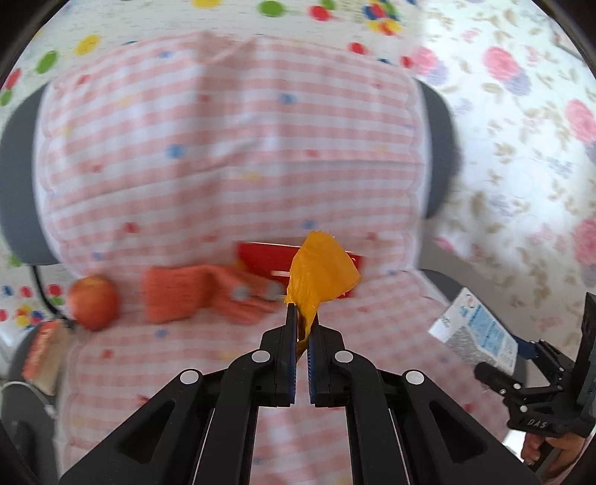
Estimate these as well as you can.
Input: Which one is farther, camera-wise: the point at [354, 100] or the point at [449, 214]? Answer in a sentence.
Output: From the camera's viewpoint, the farther of the point at [354, 100] and the point at [449, 214] is the point at [449, 214].
Input: Range to the point at [304, 300]? Roughly is fine. Answer in a sentence.
Output: The estimated depth of the point at [304, 300] from the camera is 115mm.
Input: If I'm looking through this camera, how far away is the point at [387, 81]? Roughly is fine. Answer in a sentence.
Output: Looking through the camera, the point at [387, 81] is about 253mm away.
